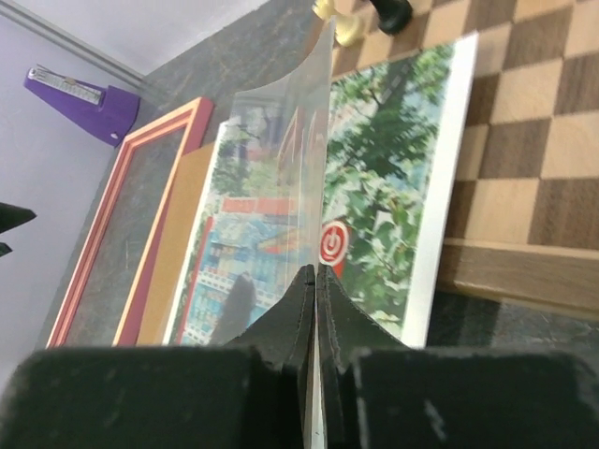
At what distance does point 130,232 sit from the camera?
0.66 metres

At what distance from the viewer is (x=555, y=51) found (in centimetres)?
18.5

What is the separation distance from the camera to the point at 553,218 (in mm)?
162

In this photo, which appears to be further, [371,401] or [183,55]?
[183,55]

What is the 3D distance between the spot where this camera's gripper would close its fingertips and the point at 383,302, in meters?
0.07

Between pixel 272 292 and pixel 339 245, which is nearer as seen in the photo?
pixel 339 245

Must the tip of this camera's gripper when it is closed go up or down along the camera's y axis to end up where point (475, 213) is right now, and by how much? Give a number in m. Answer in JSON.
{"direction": "up", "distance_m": 0.023}

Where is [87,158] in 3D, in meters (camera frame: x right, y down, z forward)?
(-0.504, -0.157, 0.986)

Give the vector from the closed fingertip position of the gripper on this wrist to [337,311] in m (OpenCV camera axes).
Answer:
(0.002, 0.003, -0.054)

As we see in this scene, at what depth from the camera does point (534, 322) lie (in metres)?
0.18

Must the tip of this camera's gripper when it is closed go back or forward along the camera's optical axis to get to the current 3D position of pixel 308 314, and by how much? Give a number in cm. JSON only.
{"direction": "back", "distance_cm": 5.4}

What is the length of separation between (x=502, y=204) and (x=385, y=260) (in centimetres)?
6.4

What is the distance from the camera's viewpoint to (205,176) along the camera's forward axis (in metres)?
0.43

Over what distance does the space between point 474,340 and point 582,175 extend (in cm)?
9.0

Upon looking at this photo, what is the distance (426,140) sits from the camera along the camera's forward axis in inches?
8.29

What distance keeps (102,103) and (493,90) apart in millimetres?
860

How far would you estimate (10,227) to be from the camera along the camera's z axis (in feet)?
1.86

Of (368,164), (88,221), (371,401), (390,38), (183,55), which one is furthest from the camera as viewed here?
(88,221)

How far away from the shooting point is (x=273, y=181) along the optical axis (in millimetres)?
319

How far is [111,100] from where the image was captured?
881mm

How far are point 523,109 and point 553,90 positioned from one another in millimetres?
14

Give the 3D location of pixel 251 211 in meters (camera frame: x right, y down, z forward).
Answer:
(-0.039, -0.010, 0.336)

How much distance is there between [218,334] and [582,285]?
0.26 m

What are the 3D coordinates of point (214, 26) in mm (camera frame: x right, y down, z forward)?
(-142, -335, 689)

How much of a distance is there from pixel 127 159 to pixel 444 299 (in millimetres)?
737

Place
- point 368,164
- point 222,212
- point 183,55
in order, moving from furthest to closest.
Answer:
1. point 183,55
2. point 222,212
3. point 368,164

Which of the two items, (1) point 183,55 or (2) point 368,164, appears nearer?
(2) point 368,164
